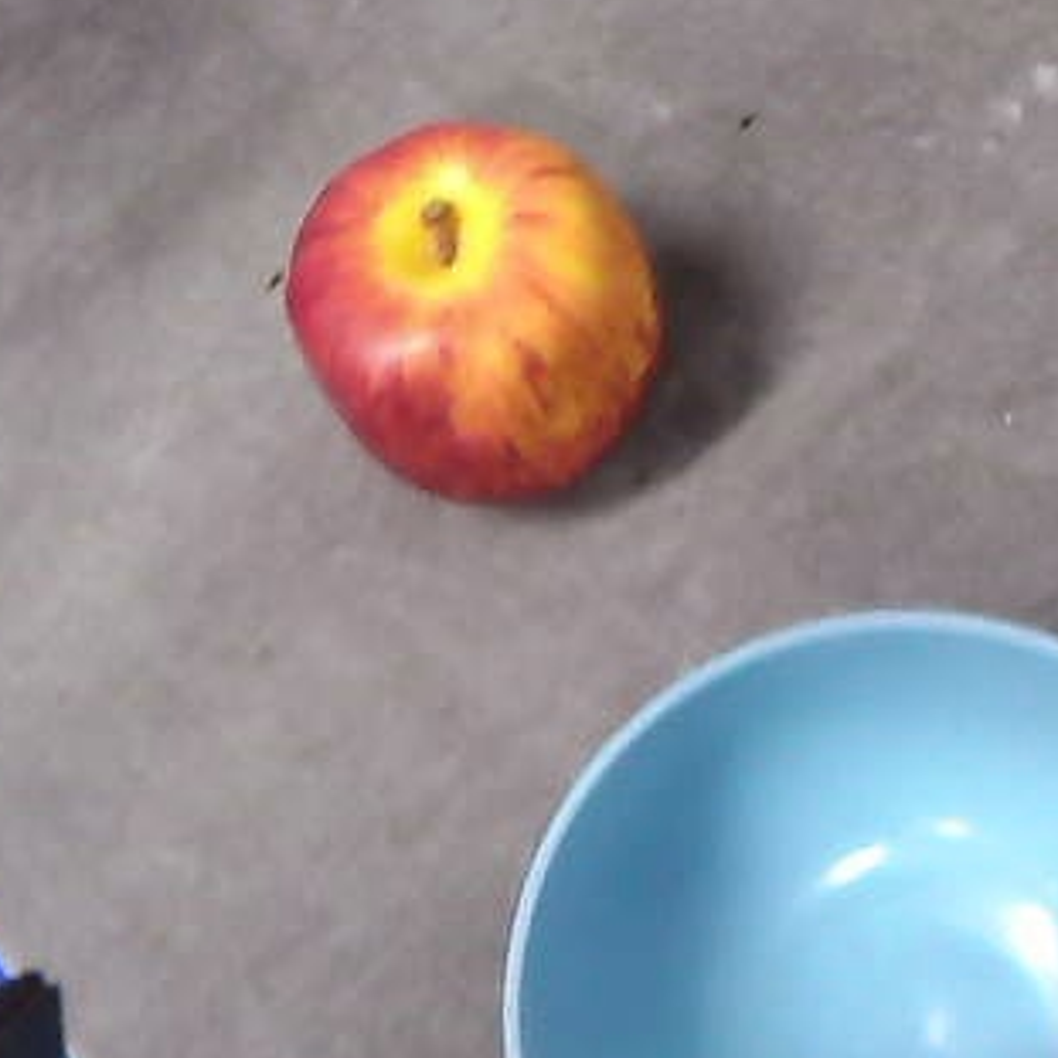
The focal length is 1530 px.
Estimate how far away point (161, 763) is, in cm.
34.4
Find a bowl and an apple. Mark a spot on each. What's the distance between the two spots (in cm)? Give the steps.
Bowl: at (923, 1008), depth ≈ 27.7 cm
Apple: at (471, 311), depth ≈ 29.6 cm
Gap across the image ≈ 15.4 cm
Depth gap = 29.6 - 27.7 = 1.9 cm
Straight-line distance = √(gap across the image² + depth gap²) = √(15.4² + 1.9²) = 15.5 cm
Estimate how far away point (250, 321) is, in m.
0.39
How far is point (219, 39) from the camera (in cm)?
43.0
